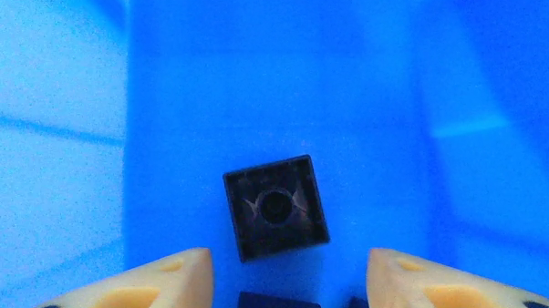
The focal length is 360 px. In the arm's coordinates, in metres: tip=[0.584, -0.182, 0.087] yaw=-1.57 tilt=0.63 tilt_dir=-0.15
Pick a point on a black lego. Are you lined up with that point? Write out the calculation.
Black lego: at (275, 206)
Spot straight below the gripper: (277, 246)
Error right in the picture ≈ -0.001 m
Error up in the picture ≈ 0.015 m
Picture right, in the arm's axes = (cos(yaw), sin(yaw)) = (cos(-1.57), sin(-1.57)) = (0.001, -1.000)
Picture up, in the arm's axes = (-sin(yaw), cos(yaw)) = (1.000, 0.001)
Move = error right × picture right + error up × picture up = -0.001 × (0.001, -1.000) + 0.015 × (1.000, 0.001) = (0.015, 0.001) m
Target = tip + move = (0.584, -0.182) + (0.015, 0.001) = (0.599, -0.181) m
Distance to move = √(0.015² + 0.001²) = 0.015 m
Lined up (within 0.02 m)? 0.015 < 0.02, so yes
